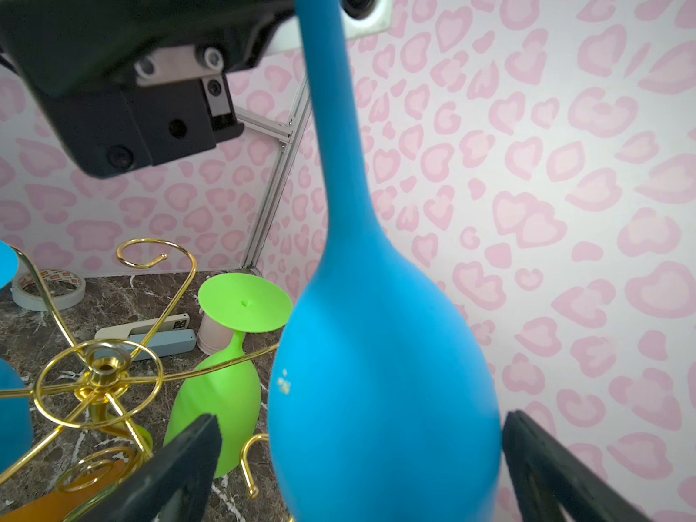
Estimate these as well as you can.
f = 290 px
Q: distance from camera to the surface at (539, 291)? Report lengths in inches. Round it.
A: around 18 in
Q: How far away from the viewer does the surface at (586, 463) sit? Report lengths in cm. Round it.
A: around 43 cm
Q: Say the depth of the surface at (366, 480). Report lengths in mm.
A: around 68 mm
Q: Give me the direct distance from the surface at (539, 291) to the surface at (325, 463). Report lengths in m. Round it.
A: around 0.51 m
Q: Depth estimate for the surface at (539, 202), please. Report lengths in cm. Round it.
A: around 47 cm
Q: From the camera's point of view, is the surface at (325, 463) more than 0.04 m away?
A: yes
